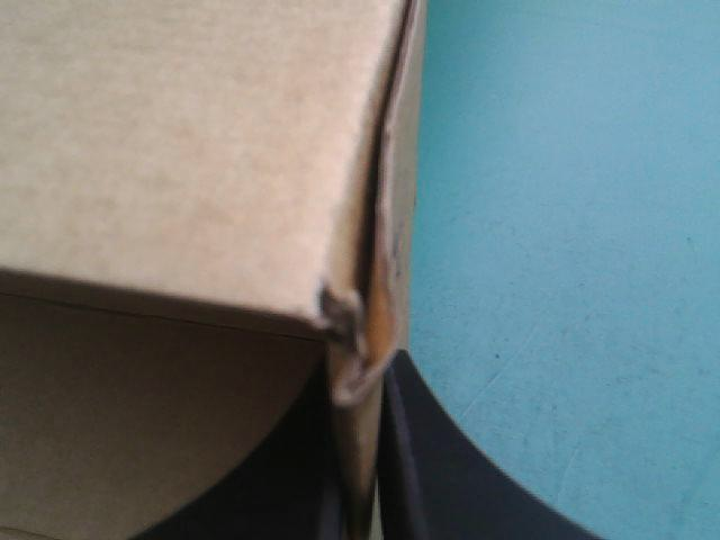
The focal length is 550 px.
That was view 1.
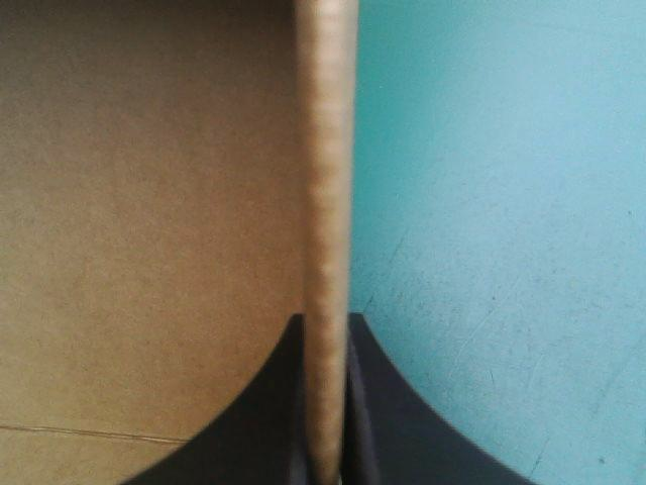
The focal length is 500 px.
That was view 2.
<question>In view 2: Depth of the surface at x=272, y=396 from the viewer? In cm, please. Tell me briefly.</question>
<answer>Roughly 8.2 cm.</answer>
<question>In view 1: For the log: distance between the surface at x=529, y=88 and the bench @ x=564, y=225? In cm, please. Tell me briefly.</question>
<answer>About 10.6 cm, straight-line.</answer>
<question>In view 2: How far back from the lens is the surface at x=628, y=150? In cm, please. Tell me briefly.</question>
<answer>Maybe 39.1 cm.</answer>
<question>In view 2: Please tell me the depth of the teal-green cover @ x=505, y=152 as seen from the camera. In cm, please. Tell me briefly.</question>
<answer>Approximately 41.3 cm.</answer>
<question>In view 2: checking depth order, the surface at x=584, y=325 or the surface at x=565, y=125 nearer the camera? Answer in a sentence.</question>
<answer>The surface at x=584, y=325 is closer.</answer>
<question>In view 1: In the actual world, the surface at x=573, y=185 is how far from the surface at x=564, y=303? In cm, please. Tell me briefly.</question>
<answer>Straight line: 7.5 cm.</answer>
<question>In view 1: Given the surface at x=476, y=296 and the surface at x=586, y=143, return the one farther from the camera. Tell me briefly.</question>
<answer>Probably the surface at x=586, y=143.</answer>
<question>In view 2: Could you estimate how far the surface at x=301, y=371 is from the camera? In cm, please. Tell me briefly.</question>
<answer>9.1 cm.</answer>
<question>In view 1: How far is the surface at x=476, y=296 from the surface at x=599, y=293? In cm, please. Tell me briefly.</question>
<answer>approx 5.9 cm</answer>
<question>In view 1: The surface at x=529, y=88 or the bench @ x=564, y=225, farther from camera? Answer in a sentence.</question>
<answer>My answer is the surface at x=529, y=88.</answer>
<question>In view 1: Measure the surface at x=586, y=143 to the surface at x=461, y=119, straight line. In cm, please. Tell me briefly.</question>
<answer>roughly 7.4 cm</answer>
